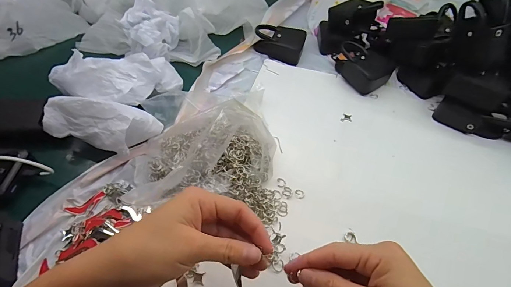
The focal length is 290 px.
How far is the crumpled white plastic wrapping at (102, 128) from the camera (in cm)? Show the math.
Endpoints: (44, 104), (159, 133)
True size ≈ 16.3 cm
Size in the image = sqrt((159 - 44)^2 + (133 - 104)^2) = 119 px
Depth = focal length * true size / size in the image = 290 * 16.3 / 119 = 39.7 cm
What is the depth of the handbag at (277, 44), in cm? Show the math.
Endpoints: (255, 32), (305, 41)
True size ≈ 10.0 cm
Size in the image = sqrt((305 - 255)^2 + (41 - 32)^2) = 51 px
Depth = focal length * true size / size in the image = 290 * 10.0 / 51 = 56.9 cm
